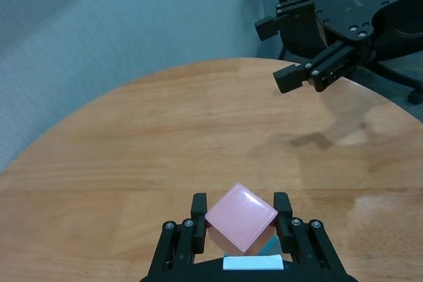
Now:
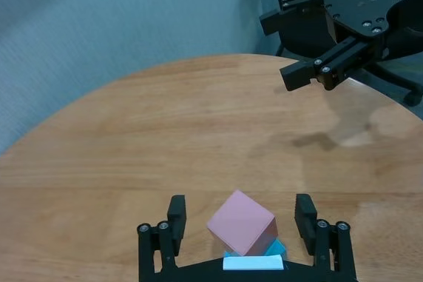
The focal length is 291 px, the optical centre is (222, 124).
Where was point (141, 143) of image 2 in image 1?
[146, 145]
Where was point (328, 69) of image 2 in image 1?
[318, 72]
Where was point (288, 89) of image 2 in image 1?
[282, 91]
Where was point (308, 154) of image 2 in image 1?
[305, 153]
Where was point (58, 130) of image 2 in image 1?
[67, 135]
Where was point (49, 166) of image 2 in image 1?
[58, 169]
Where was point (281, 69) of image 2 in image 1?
[274, 73]
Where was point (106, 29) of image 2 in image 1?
[110, 36]
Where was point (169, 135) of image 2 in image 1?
[172, 138]
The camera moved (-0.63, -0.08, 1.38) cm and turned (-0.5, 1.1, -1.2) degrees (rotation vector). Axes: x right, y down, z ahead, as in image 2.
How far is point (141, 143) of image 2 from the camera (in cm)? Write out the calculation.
In image 1: (146, 145)
Lens distortion: small
Without the rotation = (146, 145) rotated by (0.5, -1.1, 1.2) degrees = (140, 141)
Shift in y = 141 - 143 = -2 px, too small to triangulate
Estimated depth ≈ 36.2 cm
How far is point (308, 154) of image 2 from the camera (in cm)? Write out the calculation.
In image 1: (305, 153)
Lens distortion: small
Without the rotation = (305, 153) rotated by (0.5, -1.1, 1.2) degrees = (298, 152)
Shift in x = 298 - 308 = -10 px
Pixels from centre = 298 - 222 = 76 px
Depth = (focal length * move right - pixels from centre * move ahead) / shift = (291 * (-0.63) - 76 * 1.38) / (-10) = (-183.33 - 104.88) / (-10) = -288.21 / (-10) = 28.8 cm
